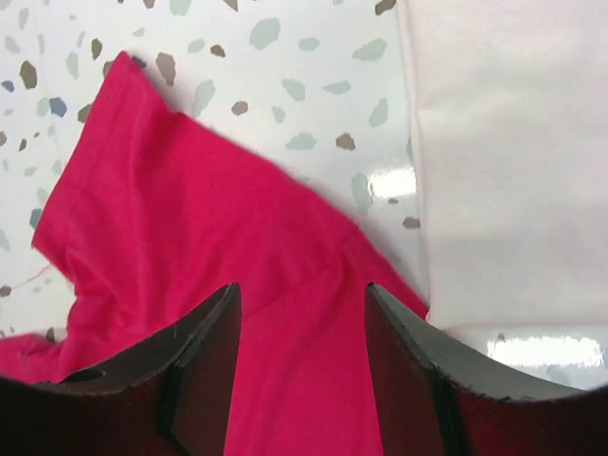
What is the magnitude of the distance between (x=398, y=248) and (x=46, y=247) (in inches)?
9.35

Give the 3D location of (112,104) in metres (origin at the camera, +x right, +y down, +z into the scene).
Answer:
(-0.118, -0.076, 0.272)

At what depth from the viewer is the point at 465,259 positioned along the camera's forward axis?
20.4cm

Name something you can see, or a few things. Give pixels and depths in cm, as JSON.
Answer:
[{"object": "white folded t-shirt", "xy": [520, 135], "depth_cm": 19.2}]

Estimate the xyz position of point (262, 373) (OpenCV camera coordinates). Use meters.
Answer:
(-0.025, 0.089, 0.265)

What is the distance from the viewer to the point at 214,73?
0.257m

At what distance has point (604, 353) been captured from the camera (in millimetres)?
209

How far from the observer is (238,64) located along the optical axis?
25.1 centimetres

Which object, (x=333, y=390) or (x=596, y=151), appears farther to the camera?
(x=333, y=390)

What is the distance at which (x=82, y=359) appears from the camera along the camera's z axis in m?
0.298

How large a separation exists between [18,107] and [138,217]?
0.130 metres

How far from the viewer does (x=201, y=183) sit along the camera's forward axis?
0.264 metres

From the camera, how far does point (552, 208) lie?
190 millimetres

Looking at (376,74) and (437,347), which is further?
(376,74)

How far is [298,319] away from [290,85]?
0.131 m

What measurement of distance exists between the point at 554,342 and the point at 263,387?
16.3cm

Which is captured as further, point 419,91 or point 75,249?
point 75,249

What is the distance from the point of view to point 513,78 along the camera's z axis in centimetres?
18.9
